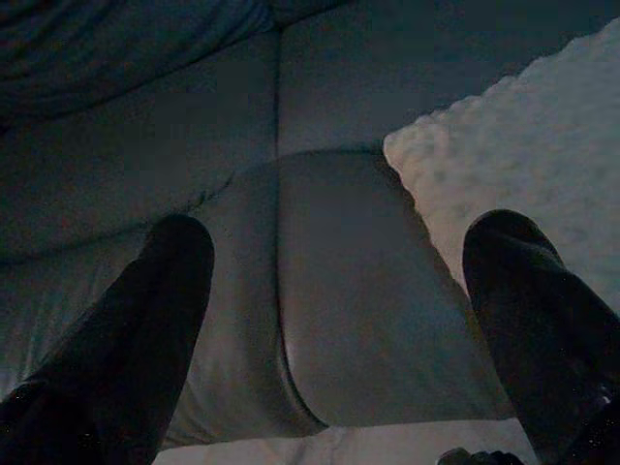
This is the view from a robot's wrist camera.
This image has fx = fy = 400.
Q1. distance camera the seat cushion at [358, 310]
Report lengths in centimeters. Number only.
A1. 27

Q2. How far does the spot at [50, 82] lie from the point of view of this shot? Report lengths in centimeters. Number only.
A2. 56

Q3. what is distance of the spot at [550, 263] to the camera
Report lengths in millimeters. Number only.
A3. 77

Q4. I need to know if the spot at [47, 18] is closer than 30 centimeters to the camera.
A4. no

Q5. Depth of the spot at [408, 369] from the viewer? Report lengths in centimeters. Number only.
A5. 26

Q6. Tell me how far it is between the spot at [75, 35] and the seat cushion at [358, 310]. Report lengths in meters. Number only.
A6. 0.54

